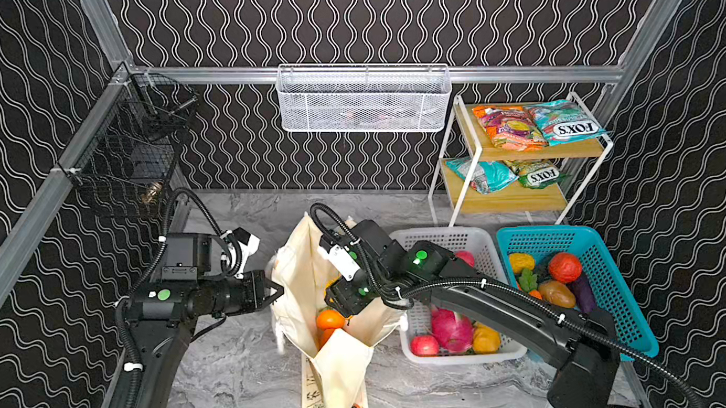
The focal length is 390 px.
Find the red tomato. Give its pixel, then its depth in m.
(565, 267), 0.956 m
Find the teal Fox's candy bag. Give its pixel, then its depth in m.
(559, 122), 0.842 m
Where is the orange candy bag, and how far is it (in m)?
(514, 128), 0.831 m
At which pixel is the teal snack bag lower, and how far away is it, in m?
(489, 176), 1.007 m
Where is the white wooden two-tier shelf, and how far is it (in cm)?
(472, 133), 84.8 cm
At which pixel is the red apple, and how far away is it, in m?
(422, 345), 0.855 m
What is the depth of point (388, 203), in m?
1.196
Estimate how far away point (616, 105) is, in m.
0.996
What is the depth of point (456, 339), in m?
0.845
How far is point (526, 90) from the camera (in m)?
1.007
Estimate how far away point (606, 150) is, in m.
0.835
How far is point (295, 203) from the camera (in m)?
1.208
